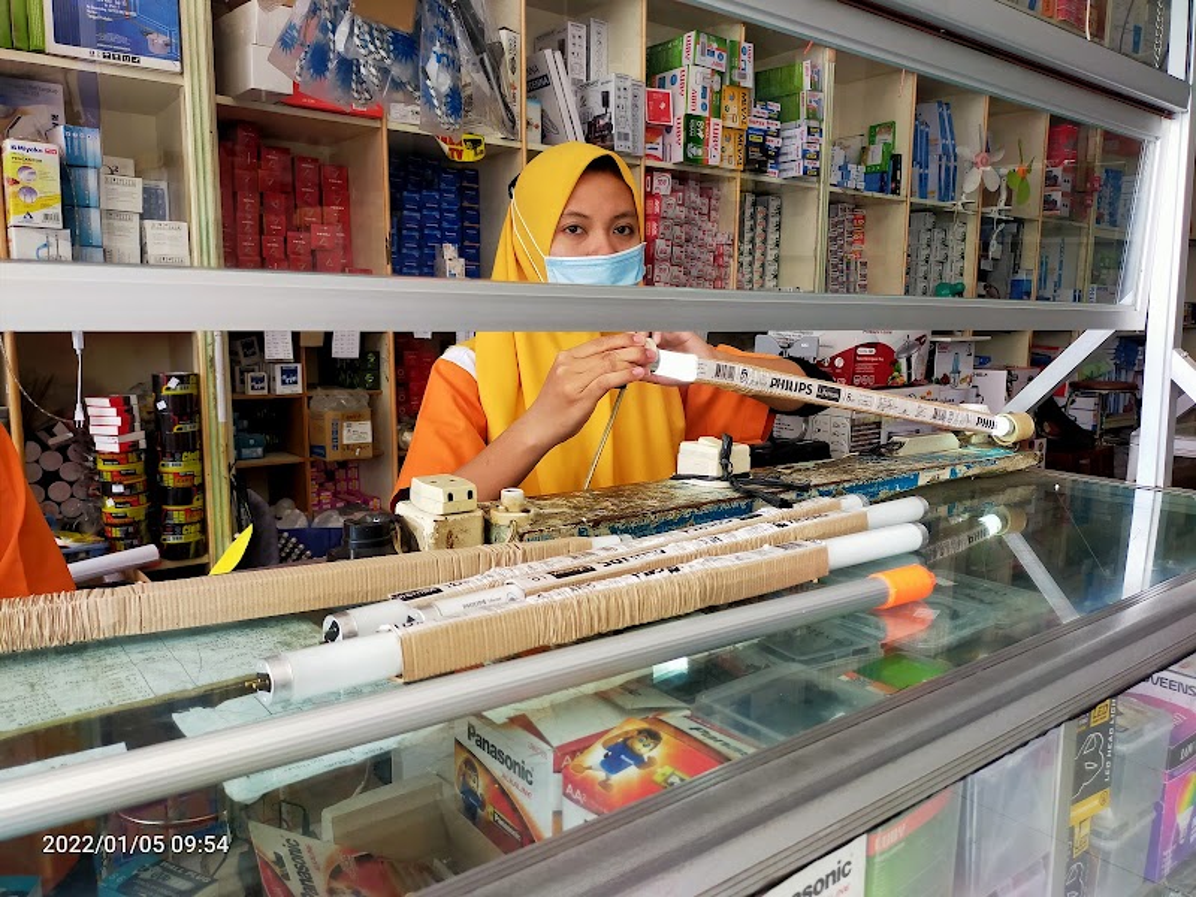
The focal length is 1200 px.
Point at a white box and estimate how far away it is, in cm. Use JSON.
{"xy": [529, 761], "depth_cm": 85.4}
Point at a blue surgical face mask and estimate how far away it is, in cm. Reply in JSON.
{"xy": [589, 265], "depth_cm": 187.0}
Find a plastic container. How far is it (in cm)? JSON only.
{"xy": [781, 703], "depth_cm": 94.4}
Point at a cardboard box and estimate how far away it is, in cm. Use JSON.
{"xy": [642, 763], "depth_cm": 86.7}
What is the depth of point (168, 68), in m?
2.338
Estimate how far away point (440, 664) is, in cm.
87.6
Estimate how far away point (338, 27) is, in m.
1.107
